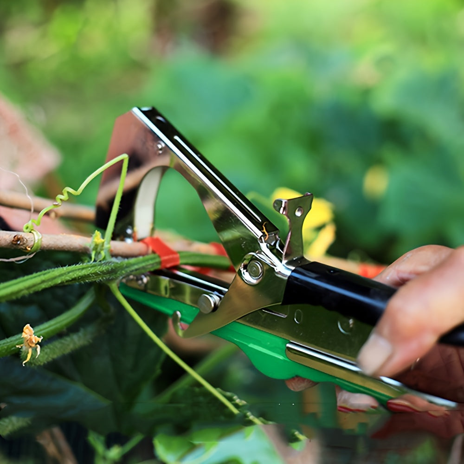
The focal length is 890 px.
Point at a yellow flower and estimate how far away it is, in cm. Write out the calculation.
Pixel: (314, 223)
Endpoints: (284, 187), (328, 247)
Apparent size = √((328 - 284)² + (247 - 187)²) = 74 px
Physical size ≈ 5.2 cm
Distance from the camera = focal length · physical size / apparent size = 890 · 5.2 / 74 = 62.5 cm
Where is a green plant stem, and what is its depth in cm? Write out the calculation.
Pixel: (169, 351)
Endpoints: (109, 286), (237, 414)
Apparent size = √((237 - 109)² + (414 - 286)²) = 181 px
Physical size ≈ 8.7 cm
Distance from the camera = focal length · physical size / apparent size = 890 · 8.7 / 181 = 42.8 cm
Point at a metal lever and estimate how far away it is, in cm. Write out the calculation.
Pixel: (188, 162)
Endpoints: (110, 144), (275, 245)
Apparent size = √((275 - 110)² + (245 - 144)²) = 193 px
Physical size ≈ 9.2 cm
Distance from the camera = focal length · physical size / apparent size = 890 · 9.2 / 193 = 42.4 cm
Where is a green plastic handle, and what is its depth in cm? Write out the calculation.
Pixel: (251, 344)
Endpoints: (121, 285), (385, 402)
Apparent size = √((385 - 121)² + (402 - 285)²) = 289 px
Physical size ≈ 12.9 cm
Distance from the camera = focal length · physical size / apparent size = 890 · 12.9 / 289 = 39.7 cm
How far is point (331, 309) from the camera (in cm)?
35.8
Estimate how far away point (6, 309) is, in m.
0.43
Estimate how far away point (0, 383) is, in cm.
41.8
